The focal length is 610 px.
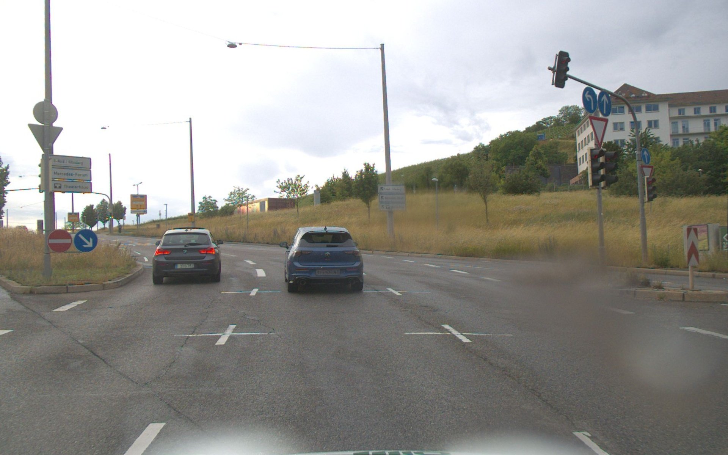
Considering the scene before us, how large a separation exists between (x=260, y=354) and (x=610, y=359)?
4076 mm

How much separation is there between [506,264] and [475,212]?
30.9m

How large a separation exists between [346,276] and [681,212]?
110 ft

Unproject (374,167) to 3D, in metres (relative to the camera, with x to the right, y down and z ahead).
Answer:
(0.36, -4.89, 56.19)

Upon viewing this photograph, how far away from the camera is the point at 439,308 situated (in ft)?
37.1

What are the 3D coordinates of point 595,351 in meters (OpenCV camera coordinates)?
(2.67, 1.44, 7.24)

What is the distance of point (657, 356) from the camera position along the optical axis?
22.7ft

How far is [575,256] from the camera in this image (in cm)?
2376

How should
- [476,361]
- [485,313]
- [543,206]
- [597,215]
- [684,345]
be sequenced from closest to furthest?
[476,361]
[684,345]
[485,313]
[597,215]
[543,206]

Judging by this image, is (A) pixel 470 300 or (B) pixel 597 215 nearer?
(A) pixel 470 300

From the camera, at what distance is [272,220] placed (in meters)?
69.4

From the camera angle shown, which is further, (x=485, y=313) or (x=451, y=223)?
(x=451, y=223)

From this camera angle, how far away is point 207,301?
41.5ft

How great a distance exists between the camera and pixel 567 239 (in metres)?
27.6

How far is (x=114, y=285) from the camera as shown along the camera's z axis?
15.9 m

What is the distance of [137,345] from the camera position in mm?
8171

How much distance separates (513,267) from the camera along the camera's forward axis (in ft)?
74.6

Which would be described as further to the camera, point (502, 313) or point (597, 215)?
point (597, 215)

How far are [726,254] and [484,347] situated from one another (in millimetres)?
15555

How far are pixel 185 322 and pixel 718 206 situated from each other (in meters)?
41.7

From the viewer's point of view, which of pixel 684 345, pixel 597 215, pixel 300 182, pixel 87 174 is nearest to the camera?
pixel 684 345

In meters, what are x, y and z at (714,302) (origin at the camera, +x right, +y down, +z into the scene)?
(6.59, 1.44, 11.73)

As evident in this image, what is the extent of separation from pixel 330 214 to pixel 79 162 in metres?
41.1
